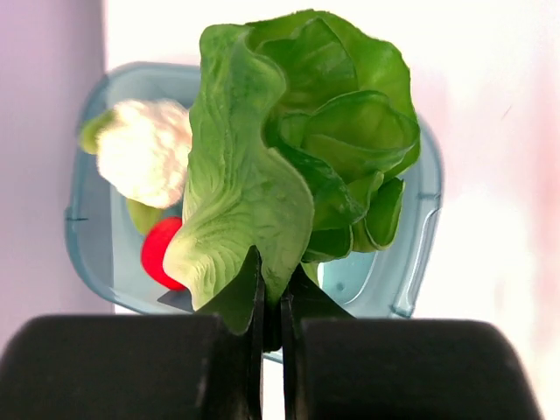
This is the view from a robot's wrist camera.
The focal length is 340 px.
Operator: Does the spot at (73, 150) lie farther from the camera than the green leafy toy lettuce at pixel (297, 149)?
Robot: yes
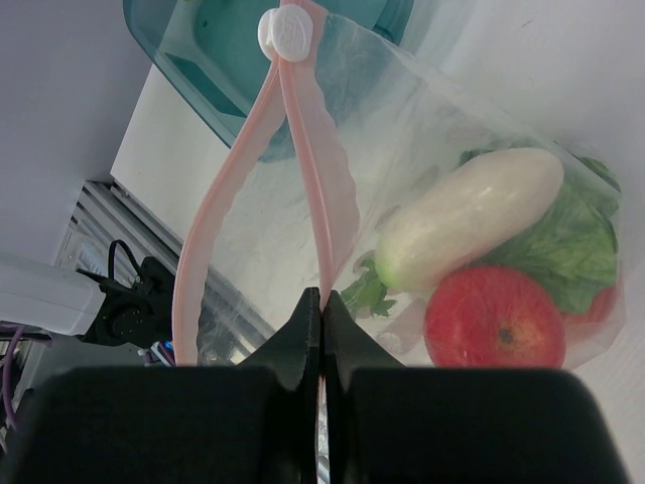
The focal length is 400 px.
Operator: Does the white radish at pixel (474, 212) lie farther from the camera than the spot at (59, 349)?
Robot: no
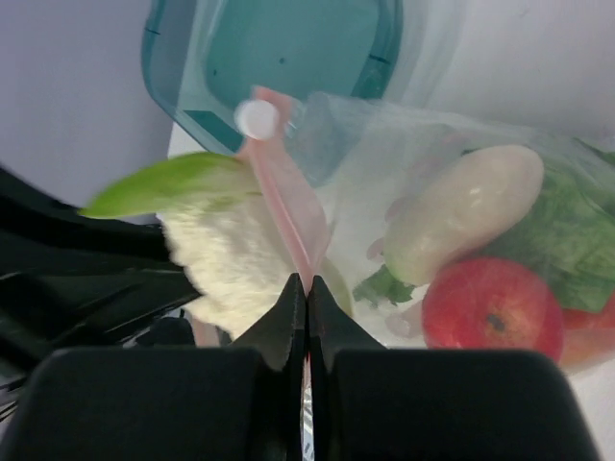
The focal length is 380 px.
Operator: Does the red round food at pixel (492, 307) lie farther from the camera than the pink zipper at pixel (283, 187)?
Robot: yes
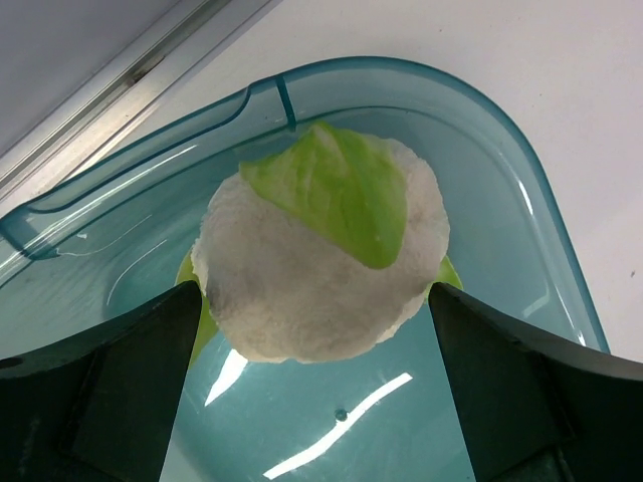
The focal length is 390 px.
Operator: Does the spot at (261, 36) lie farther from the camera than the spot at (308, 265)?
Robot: yes
